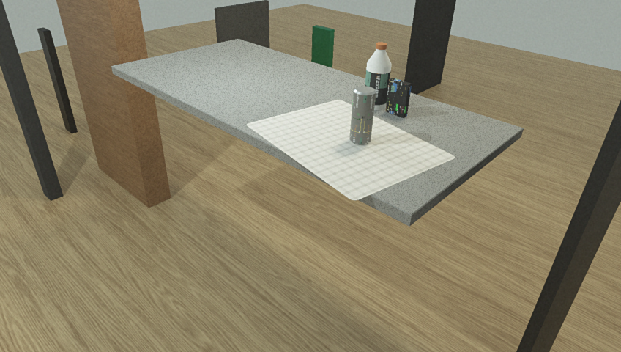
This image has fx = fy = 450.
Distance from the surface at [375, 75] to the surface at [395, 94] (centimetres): 7.7
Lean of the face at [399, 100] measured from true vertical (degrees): 0
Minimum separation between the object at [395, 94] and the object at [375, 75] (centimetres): 1.5
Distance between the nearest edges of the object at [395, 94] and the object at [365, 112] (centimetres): 17.0
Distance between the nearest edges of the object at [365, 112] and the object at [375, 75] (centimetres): 18.0
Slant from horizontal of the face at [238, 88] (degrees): 0
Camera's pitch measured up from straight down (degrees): 59
